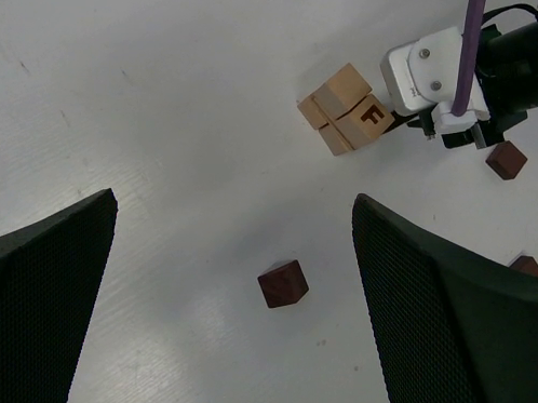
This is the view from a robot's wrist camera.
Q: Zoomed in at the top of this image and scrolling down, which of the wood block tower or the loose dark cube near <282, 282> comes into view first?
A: The wood block tower
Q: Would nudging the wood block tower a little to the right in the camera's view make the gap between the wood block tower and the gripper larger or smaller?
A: Larger
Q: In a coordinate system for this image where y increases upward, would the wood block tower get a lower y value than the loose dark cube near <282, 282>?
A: No
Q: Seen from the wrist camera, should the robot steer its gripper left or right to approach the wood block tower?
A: Right
